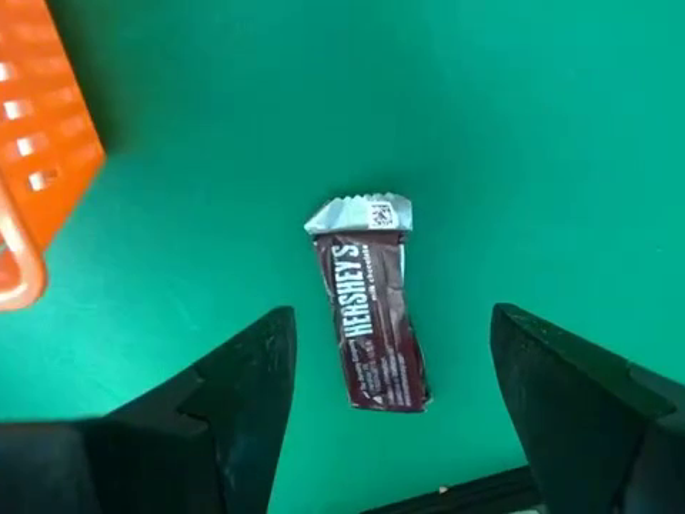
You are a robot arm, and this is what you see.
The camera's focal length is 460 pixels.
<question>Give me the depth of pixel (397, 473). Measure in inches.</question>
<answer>7.4in</answer>
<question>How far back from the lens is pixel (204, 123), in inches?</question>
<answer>5.2in</answer>
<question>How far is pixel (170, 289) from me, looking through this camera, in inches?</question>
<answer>6.1in</answer>
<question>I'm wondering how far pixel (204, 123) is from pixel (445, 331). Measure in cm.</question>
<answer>10.2cm</answer>
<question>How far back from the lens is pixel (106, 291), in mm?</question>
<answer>157mm</answer>
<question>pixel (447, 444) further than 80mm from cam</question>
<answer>Yes</answer>
